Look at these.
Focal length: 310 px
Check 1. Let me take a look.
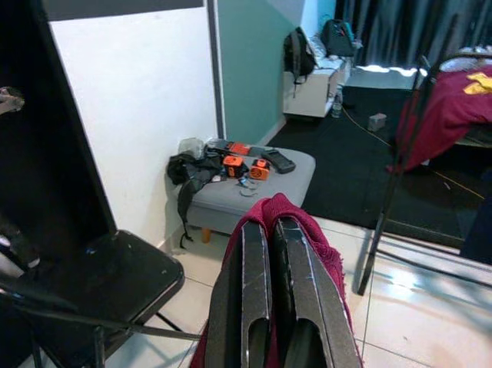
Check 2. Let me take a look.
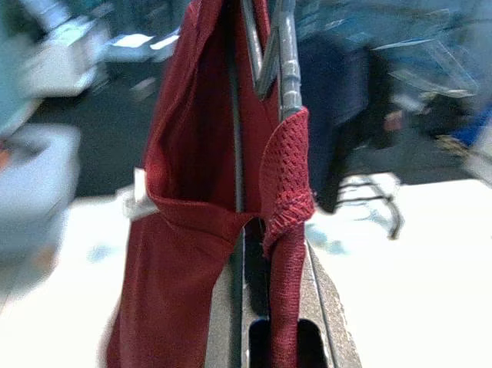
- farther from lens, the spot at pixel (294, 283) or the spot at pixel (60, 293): The spot at pixel (60, 293)
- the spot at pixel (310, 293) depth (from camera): 6.7 cm
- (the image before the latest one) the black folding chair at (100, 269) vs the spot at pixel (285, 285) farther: The black folding chair at (100, 269)
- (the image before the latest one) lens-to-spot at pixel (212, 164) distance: 123.4 cm
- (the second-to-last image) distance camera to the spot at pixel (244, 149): 138.2 cm
